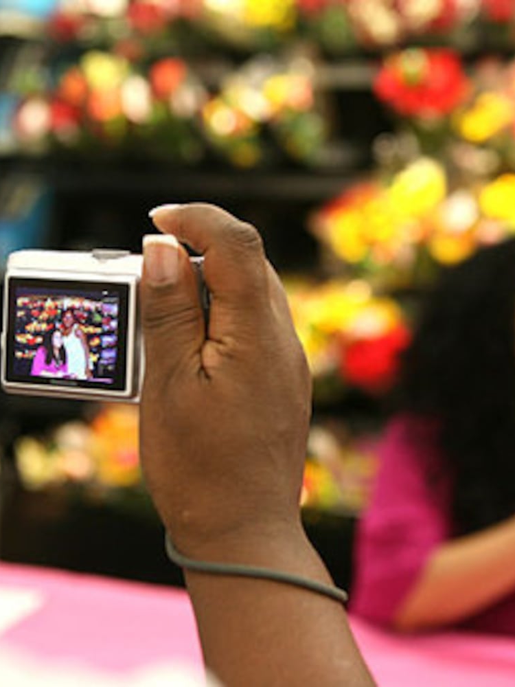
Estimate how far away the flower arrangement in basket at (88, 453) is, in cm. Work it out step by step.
Edges: (14, 453), (139, 453)
Physical size ≈ 33.4 cm
Apparent size = 139 - 14 = 125 px
Focal length ≈ 1200 px
Distance from the camera = focal length × physical size / apparent size = 1200 × 33.4 / 125 = 320.6 cm
